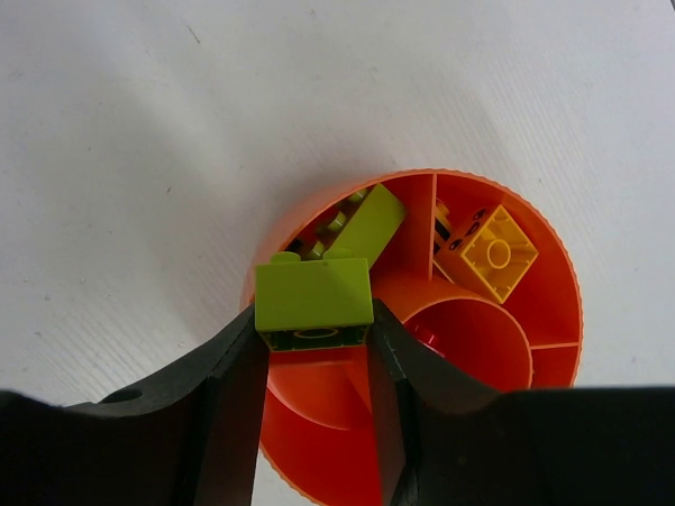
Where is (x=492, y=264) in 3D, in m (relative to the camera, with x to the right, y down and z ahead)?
(0.068, 0.005, 0.195)

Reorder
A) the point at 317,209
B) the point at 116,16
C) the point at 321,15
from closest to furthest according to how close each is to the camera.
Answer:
the point at 317,209 < the point at 116,16 < the point at 321,15

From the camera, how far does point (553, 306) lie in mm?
204

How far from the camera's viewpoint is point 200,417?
0.07 metres

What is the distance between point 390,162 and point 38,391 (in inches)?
9.18

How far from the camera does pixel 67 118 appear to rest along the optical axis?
0.726ft

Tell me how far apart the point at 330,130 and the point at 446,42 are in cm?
8.8

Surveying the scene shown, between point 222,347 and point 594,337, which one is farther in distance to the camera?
point 594,337

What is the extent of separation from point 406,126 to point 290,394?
0.17 meters

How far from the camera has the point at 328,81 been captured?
248mm

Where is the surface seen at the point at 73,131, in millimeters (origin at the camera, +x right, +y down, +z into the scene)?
(-134, -62, 223)

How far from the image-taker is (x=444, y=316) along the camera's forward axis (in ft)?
0.62

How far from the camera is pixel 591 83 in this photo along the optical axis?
287 mm

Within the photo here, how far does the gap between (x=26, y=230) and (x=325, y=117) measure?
0.17 metres

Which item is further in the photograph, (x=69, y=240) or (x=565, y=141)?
(x=565, y=141)

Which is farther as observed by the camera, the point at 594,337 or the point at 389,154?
the point at 594,337

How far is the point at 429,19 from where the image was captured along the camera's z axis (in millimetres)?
256

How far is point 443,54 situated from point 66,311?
25.6 centimetres

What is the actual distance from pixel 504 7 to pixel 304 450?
0.899 ft

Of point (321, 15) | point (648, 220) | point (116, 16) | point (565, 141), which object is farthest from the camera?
point (648, 220)

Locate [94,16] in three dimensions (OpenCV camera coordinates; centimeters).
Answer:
(-12.1, -11.8, 21.7)

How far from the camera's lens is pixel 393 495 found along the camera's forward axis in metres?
0.08

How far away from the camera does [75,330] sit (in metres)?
0.24
